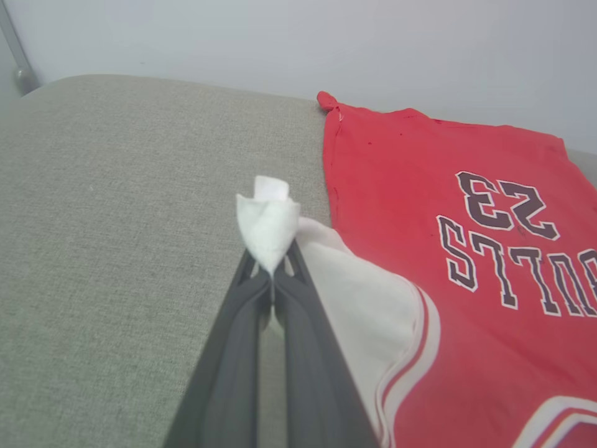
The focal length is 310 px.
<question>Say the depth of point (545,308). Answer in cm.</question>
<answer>Around 23.5 centimetres.</answer>
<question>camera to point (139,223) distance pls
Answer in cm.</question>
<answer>Around 23.2 centimetres.</answer>
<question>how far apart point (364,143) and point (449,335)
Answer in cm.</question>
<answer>Around 22.6 centimetres.</answer>
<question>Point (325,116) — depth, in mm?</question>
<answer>Around 399 millimetres.</answer>
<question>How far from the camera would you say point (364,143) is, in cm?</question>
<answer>Around 35.4 centimetres.</answer>
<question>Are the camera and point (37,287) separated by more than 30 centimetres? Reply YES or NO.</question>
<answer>NO.</answer>
